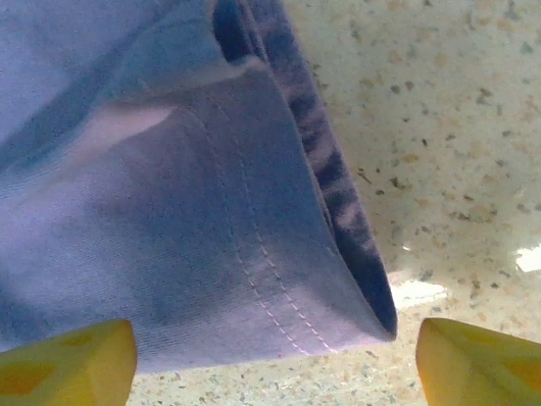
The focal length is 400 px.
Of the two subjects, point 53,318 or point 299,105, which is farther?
point 53,318

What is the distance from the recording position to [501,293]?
0.103 meters

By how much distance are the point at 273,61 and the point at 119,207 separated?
2.12 inches

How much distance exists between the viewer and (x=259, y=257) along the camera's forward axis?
8.5 cm

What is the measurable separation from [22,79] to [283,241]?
0.102 m

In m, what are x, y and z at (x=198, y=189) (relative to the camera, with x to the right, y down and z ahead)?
(-0.017, -0.003, 0.092)

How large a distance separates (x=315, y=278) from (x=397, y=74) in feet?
0.169

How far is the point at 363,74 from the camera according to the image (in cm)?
9.6

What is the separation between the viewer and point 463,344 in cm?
7.6

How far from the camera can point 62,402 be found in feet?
0.215

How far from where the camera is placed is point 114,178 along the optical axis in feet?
0.332

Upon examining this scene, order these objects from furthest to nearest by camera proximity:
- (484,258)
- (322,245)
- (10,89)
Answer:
(10,89), (484,258), (322,245)

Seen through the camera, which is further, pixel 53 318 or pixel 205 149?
pixel 53 318

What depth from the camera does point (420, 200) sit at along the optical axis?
10.1 centimetres

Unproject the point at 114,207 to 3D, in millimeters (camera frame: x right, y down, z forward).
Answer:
(-40, 1, 104)

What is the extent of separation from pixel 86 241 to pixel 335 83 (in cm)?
7.9

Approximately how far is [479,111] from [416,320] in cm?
5.9

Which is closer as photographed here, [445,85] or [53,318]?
[445,85]

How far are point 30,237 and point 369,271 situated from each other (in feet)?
0.320

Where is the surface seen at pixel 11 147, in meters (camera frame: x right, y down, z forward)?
(-0.088, -0.019, 0.134)

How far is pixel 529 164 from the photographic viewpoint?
0.091m

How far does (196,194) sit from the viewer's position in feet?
0.304

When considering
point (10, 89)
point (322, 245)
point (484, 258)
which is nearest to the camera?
point (322, 245)
